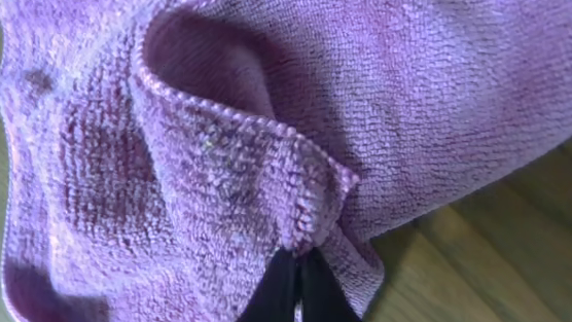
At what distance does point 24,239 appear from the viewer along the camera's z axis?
16.3 centimetres

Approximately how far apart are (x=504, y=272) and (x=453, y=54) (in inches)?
2.96

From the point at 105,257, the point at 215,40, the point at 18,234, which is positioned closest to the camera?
the point at 215,40

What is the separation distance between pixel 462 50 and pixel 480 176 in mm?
39

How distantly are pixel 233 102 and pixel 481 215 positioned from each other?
0.300ft

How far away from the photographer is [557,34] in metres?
0.088

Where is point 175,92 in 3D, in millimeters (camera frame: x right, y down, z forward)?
(-34, -21, 102)

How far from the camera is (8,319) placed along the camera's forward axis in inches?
7.61

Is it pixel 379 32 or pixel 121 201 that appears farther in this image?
pixel 121 201

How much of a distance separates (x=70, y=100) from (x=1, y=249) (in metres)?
0.121

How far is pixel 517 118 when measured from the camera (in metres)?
0.095

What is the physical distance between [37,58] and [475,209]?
7.03 inches

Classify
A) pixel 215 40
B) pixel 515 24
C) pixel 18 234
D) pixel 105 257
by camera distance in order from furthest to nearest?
pixel 18 234 > pixel 105 257 > pixel 215 40 > pixel 515 24

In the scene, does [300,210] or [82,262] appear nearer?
[300,210]

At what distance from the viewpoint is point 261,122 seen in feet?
0.325

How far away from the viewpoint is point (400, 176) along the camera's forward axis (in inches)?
4.23

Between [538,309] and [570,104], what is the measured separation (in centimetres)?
7.0

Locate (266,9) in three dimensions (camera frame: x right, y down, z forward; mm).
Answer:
(-6, -49, 106)

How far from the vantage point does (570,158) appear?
99mm

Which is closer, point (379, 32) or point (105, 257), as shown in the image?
point (379, 32)

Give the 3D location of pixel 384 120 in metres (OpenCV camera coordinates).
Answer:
(0.031, -0.013, 0.106)

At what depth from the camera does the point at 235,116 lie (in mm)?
99

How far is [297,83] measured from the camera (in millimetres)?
112
